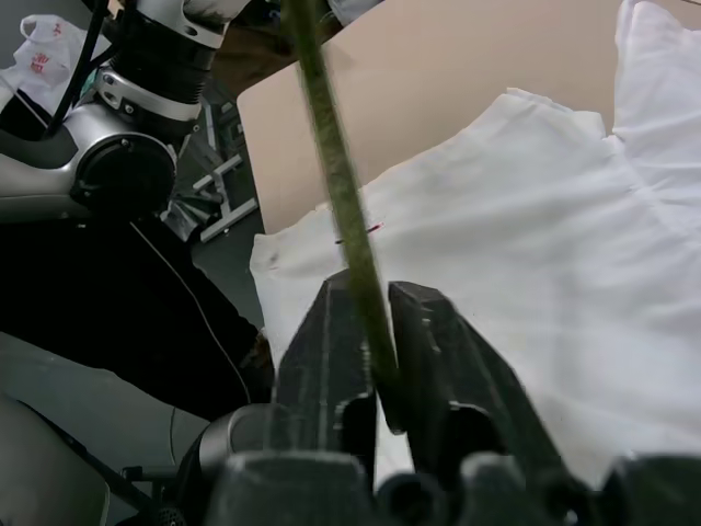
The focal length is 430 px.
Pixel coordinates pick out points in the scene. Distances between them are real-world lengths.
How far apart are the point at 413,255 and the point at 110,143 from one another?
21.0 centimetres

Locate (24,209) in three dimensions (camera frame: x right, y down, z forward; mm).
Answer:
(-197, -31, 262)

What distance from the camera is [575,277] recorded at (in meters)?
0.25

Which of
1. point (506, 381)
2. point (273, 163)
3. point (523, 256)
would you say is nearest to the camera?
point (506, 381)

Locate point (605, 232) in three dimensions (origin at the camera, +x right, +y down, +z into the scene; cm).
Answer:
(15.2, -1.6, 25.0)

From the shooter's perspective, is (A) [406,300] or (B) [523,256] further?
(B) [523,256]

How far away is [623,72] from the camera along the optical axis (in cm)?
28.2

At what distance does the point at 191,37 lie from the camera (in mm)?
257

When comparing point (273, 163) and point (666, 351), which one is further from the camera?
point (273, 163)

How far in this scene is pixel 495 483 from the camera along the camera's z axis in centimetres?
5.1

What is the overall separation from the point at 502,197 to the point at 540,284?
0.07m

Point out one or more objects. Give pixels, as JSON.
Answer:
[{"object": "wire", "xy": [334, 164]}]

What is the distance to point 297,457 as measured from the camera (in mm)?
50

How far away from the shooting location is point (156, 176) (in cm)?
29.0

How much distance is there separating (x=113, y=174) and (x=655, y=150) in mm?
330

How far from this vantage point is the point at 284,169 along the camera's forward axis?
1.540 feet

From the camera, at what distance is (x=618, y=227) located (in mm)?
246

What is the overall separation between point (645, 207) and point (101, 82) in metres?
0.33
